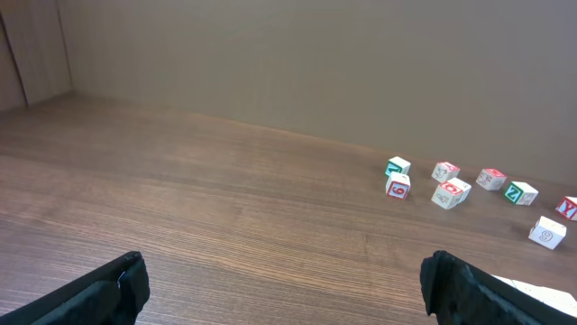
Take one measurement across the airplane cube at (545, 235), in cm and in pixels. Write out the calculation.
Real size ≈ 3.8 cm
Edges: (541, 244), (553, 221)
Apparent size = sqrt((553 - 541)^2 + (244 - 221)^2) = 26 px
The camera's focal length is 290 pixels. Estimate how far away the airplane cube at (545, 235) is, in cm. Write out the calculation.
Distance from the camera = focal length * real size / apparent size = 290 * 3.8 / 26 = 42.4 cm
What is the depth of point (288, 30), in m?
0.539
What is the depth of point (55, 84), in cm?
59.6
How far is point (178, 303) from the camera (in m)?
0.263
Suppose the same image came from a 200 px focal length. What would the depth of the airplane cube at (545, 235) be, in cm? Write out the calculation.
Distance from the camera = focal length * real size / apparent size = 200 * 3.8 / 26 = 29.2 cm
